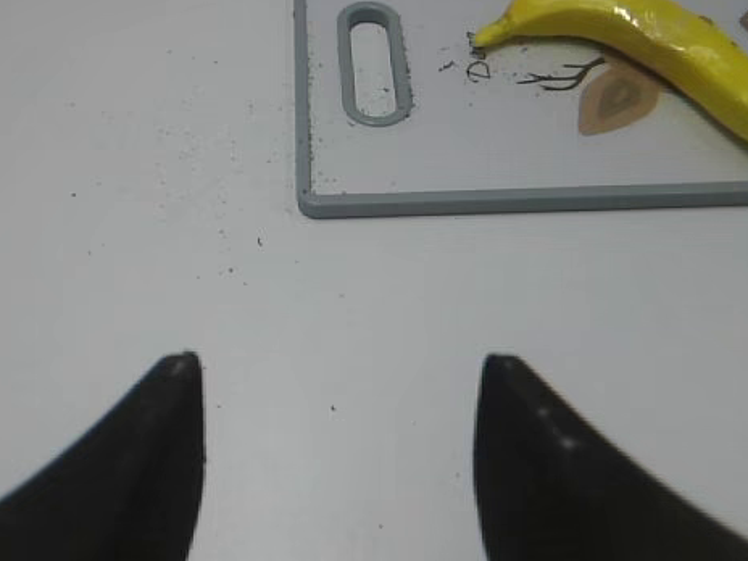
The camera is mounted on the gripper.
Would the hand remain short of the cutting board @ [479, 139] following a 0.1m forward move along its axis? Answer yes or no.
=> Yes.
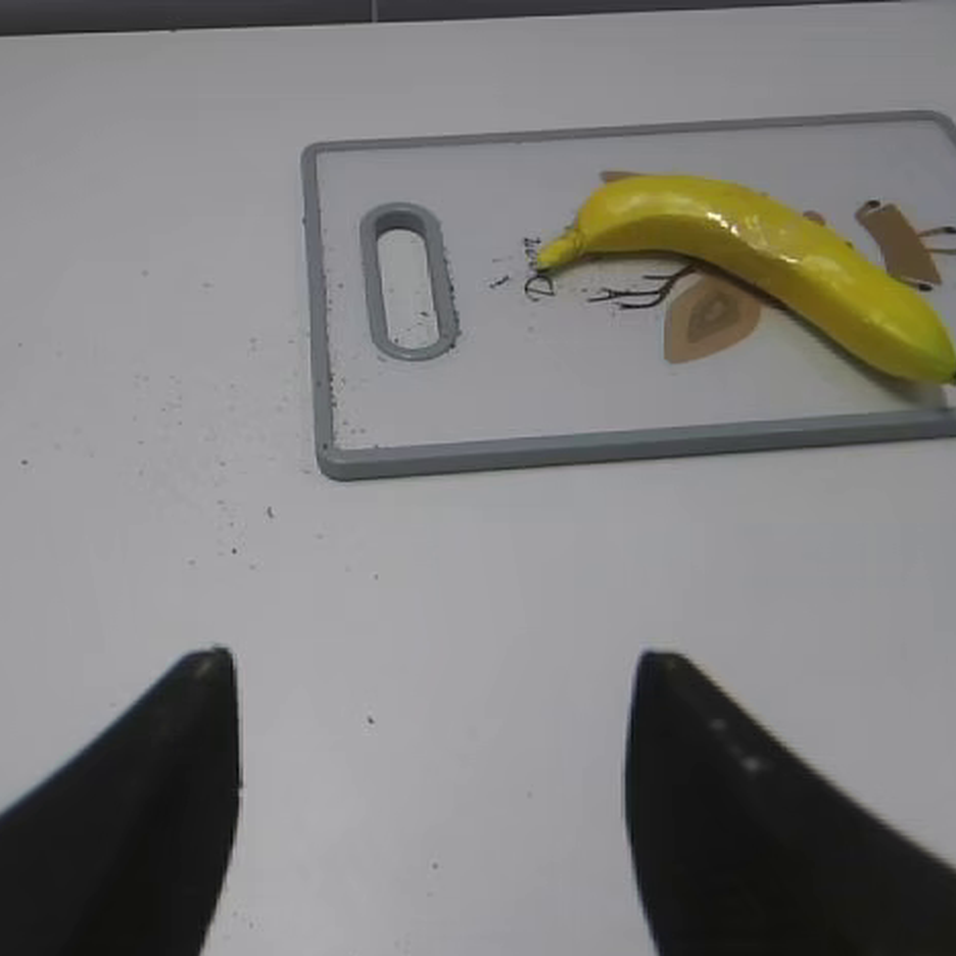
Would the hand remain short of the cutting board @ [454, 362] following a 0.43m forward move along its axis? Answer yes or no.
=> No.
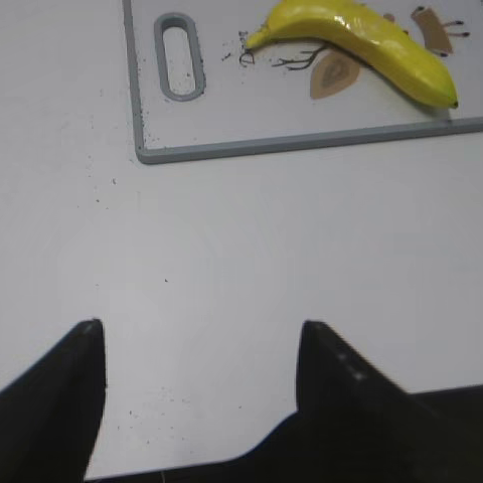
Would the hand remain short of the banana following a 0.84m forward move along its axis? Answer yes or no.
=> No.
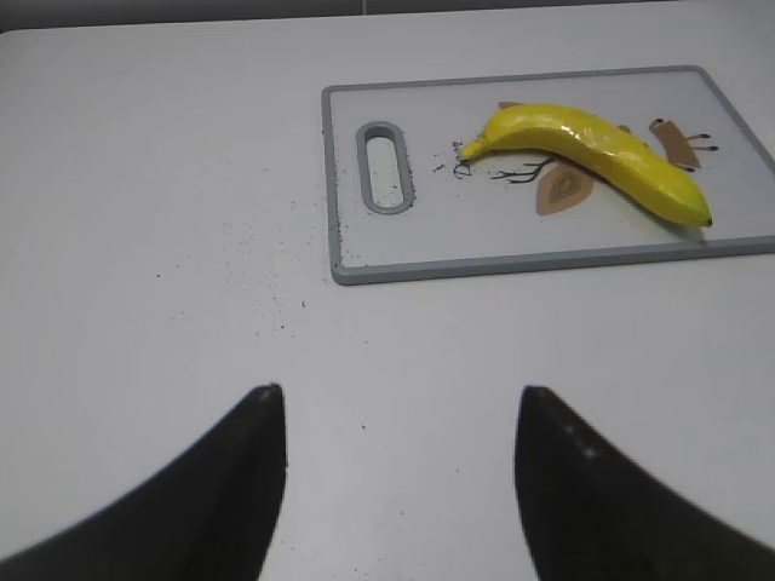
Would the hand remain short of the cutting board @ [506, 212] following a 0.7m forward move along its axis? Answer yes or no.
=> No.
